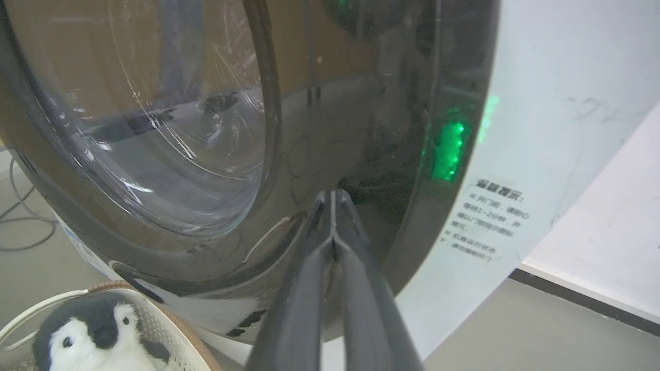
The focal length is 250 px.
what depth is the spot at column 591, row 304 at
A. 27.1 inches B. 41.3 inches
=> A. 27.1 inches
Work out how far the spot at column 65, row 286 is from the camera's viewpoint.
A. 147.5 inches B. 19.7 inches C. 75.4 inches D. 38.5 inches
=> B. 19.7 inches
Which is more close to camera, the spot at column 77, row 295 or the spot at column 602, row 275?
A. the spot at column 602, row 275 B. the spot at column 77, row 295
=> B. the spot at column 77, row 295
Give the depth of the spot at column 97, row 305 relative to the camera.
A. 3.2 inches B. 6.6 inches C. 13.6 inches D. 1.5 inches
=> C. 13.6 inches
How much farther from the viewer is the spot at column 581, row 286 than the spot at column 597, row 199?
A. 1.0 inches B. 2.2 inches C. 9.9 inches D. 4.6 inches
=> D. 4.6 inches
